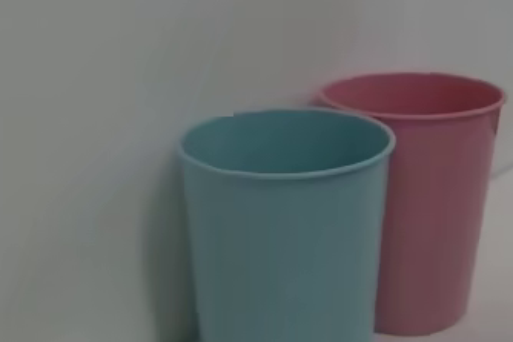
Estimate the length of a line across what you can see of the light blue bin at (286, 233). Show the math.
Real size ≈ 14.3 cm
Edge pixels: (194, 266), (377, 266)
Size in the image = 377 - 194 = 183 px
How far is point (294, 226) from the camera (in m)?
0.411
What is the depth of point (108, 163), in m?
0.488
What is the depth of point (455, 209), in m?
0.531
